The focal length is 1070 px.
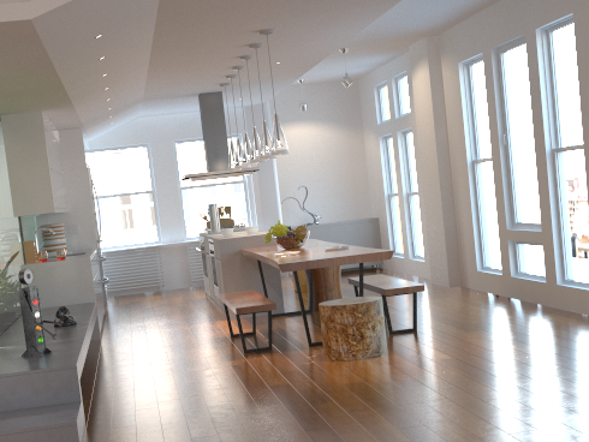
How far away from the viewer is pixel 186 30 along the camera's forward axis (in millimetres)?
8187

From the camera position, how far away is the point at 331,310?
24.7ft

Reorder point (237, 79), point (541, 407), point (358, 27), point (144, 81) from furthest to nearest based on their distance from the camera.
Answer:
point (237, 79) > point (144, 81) > point (358, 27) > point (541, 407)

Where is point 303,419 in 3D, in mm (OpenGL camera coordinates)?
(49, -1077, -5715)

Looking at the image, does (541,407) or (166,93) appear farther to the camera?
(166,93)

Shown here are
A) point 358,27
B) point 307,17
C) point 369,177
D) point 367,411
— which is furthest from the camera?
point 369,177

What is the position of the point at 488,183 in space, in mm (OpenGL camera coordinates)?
(1925, 369, -10689)

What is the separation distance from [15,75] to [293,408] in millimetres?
3302

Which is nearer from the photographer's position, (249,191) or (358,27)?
(358,27)

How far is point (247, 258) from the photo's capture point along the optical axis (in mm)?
10880

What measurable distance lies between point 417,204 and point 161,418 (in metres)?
7.66

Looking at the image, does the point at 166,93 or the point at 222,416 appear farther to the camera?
the point at 166,93

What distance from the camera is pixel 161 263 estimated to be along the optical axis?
15.5 metres

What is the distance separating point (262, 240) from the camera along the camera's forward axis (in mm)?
10899

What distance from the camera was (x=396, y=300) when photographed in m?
11.0

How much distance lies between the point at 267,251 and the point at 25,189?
246 cm

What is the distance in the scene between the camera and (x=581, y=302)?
857 centimetres

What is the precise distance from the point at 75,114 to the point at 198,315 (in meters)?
2.51

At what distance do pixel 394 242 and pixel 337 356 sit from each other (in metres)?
7.18

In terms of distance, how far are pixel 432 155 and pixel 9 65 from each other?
5.78 meters

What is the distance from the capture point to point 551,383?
598 centimetres

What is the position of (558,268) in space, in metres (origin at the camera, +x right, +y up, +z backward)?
(2.22, -0.40, -9.03)

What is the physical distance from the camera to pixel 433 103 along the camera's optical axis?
1160 centimetres
